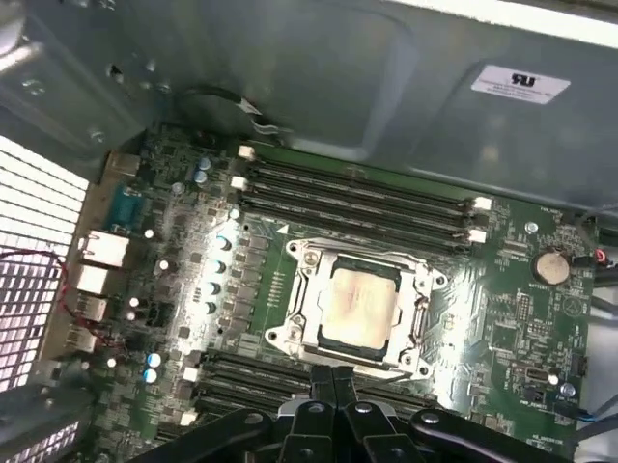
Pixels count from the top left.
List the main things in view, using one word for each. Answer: Motherboard, processor, socket, slots, battery, capacitors, label, cables, case, grille, gripper
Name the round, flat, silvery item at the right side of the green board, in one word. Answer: Battery
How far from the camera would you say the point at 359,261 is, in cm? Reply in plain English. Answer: Around 23.8 cm.
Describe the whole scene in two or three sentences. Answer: The view looks down into an open metal computer case holding a green circuit board, with a processor seated in a metal frame near the middle and long dark memory slots on either side of it. Black gripper fingers reach in from the bottom edge, and a white label is stuck to the grey case wall at the upper right. Bright light comes through a grille on the left.
